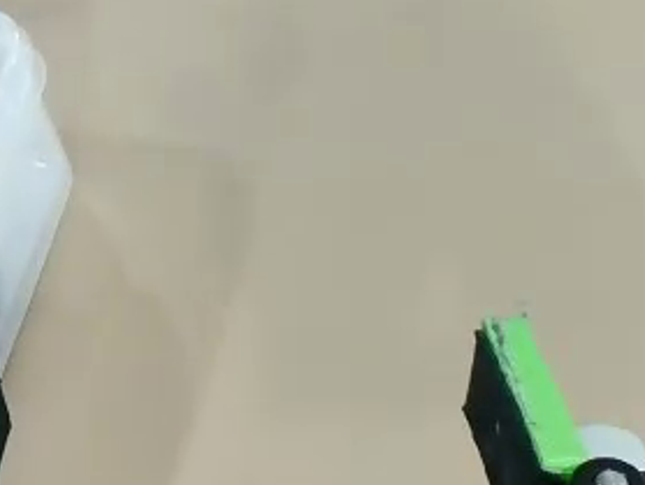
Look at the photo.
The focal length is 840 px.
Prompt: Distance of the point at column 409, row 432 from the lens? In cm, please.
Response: 38.5

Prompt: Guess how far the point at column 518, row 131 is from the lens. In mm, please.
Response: 455

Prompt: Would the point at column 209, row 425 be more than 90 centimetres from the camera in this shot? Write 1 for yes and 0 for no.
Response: 0

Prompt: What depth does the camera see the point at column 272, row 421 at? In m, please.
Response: 0.397

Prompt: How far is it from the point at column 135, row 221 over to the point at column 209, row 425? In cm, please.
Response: 12.8

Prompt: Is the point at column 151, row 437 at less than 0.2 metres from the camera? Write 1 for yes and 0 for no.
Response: 0

